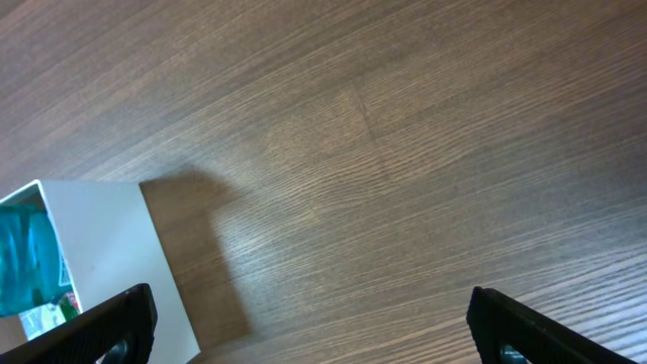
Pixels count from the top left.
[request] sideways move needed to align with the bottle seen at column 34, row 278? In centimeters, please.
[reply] 20.3cm left.
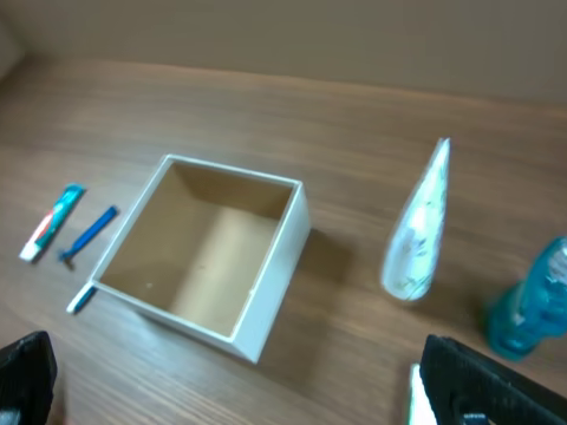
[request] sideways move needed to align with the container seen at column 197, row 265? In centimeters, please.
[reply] 7.0cm left.
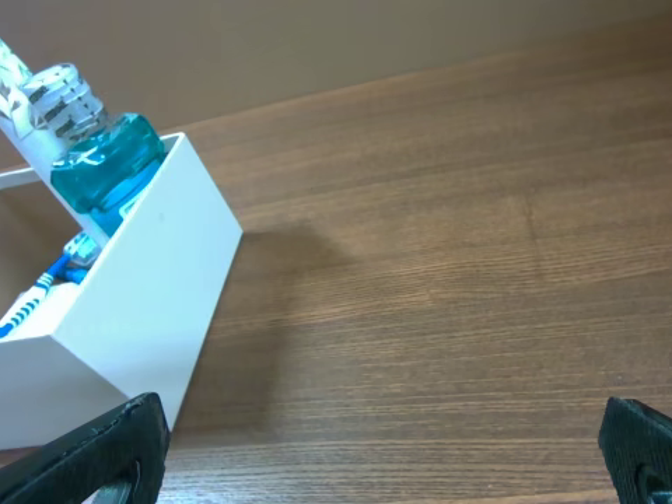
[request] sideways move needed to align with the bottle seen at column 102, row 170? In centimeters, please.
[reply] 18.2cm left.
